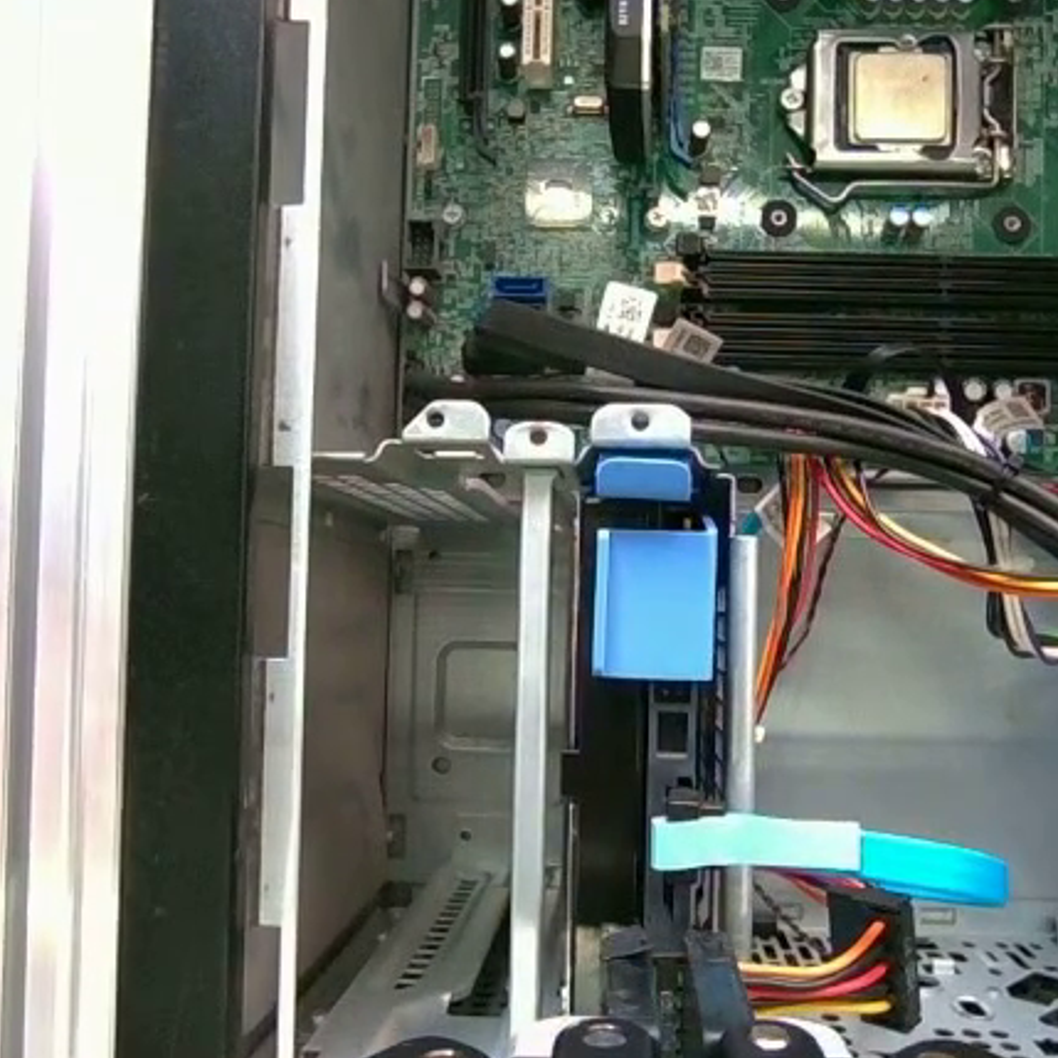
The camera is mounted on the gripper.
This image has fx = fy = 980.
For the CPU socket, the width is 5 cm.
The estimated length of the CPU socket is 7 cm.
